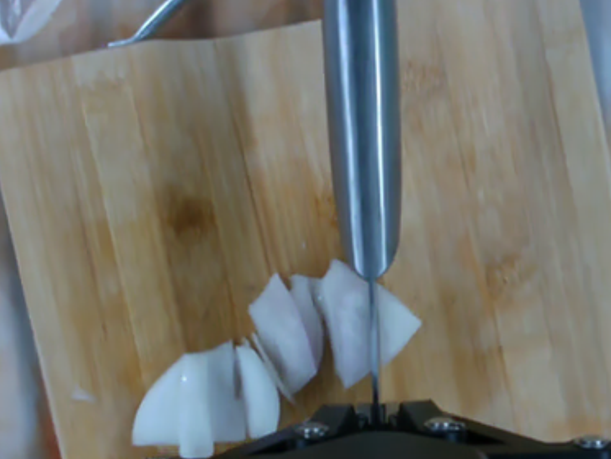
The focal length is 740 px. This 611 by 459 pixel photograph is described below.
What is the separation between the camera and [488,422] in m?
0.290

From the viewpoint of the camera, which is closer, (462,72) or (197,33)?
(462,72)

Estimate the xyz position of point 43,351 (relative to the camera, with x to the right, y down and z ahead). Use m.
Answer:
(-0.101, 0.047, 0.302)

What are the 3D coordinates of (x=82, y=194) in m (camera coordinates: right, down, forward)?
(-0.085, -0.014, 0.297)

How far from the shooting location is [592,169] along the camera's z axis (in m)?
0.281

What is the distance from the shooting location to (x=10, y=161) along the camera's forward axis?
0.299 m

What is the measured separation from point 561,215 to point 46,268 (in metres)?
0.202

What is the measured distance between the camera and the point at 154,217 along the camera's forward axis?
0.295 m

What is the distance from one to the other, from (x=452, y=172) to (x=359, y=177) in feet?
0.419

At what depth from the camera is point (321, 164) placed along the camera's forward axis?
0.289 metres

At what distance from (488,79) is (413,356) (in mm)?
113

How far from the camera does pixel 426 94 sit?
0.285m

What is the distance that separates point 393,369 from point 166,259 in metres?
0.099

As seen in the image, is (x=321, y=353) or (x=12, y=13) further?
(x=12, y=13)

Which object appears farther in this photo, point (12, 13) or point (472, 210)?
point (12, 13)

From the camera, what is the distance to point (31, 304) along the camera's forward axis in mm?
301

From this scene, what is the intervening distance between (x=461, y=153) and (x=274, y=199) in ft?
0.247

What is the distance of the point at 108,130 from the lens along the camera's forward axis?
0.967 feet

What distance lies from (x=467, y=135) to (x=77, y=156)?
0.151 metres

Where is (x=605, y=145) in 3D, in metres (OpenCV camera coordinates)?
(0.118, -0.033, 0.281)

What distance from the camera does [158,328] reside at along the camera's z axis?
0.297m
